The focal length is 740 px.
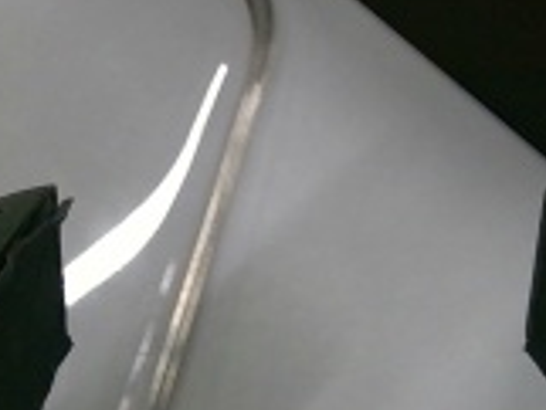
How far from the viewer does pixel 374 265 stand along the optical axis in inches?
5.90

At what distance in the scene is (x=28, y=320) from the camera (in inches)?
3.28

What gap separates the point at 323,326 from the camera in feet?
0.473

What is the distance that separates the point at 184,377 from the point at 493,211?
7.2cm

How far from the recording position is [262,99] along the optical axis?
16.1cm

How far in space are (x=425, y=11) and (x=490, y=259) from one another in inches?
2.11

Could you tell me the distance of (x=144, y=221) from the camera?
149 mm

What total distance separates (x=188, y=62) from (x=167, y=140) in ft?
0.065

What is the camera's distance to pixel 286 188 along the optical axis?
15.4cm

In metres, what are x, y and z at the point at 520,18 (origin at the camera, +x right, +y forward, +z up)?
(0.047, 0.141, 0.035)

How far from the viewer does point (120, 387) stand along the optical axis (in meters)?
0.136

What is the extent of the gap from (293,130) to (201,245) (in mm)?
33

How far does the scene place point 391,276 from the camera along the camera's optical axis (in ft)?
0.490

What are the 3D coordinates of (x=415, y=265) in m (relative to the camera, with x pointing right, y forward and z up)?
(0.029, 0.151, -0.012)

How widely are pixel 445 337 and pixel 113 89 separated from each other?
0.086 m

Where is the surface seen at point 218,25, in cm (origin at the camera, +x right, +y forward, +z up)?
(-1.3, 16.7, 4.1)

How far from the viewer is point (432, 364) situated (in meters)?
0.144

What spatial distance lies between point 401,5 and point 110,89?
66mm
